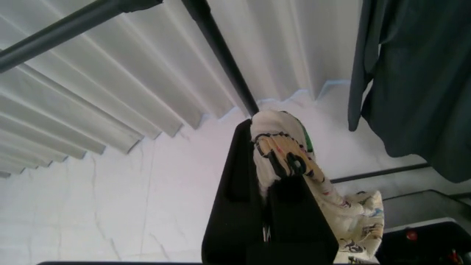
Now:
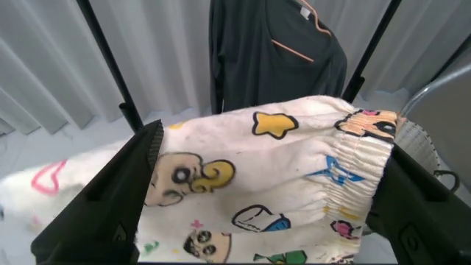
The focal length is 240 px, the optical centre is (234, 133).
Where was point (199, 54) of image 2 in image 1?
[314, 27]
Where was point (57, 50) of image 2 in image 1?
[164, 62]
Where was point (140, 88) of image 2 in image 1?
[244, 80]
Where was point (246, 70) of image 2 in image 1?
[440, 61]
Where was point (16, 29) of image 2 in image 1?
[129, 53]
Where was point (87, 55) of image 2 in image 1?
[191, 59]
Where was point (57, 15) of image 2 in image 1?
[157, 27]
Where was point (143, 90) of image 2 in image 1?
[247, 80]
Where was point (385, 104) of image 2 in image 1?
out of view
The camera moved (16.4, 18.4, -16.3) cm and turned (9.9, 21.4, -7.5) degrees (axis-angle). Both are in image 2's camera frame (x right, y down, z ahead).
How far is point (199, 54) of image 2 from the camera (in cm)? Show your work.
Same point in image 1: (314, 27)
Lens distortion: small
Without the rotation = (314, 27) rotated by (-9.9, -21.4, 7.5) degrees = (229, 83)
Disparity in x = 229 − 199 = 30 px
Pixels from centre = 229 − 234 = -5 px
Depth = (focal length × move right − pixels from centre × move ahead) / disparity = (240 × 16.4 − (-5) × (-16.3)) / 30 = (3936 − 81.5) / 30 = 3854.5 / 30 = 128.5 cm
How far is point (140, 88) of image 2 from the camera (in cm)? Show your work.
Same point in image 1: (244, 80)
Lens distortion: small
Without the rotation = (244, 80) rotated by (-9.9, -21.4, 7.5) degrees = (157, 117)
Disparity in y = 117 − 88 = 29 px
Pixels from centre = 117 − 133 = -16 px
Depth = (focal length × move down − pixels from centre × move ahead) / disparity = (240 × 18.4 − (-16) × (-16.3)) / 29 = (4416 − 260.8) / 29 = 4155.2 / 29 = 143.3 cm
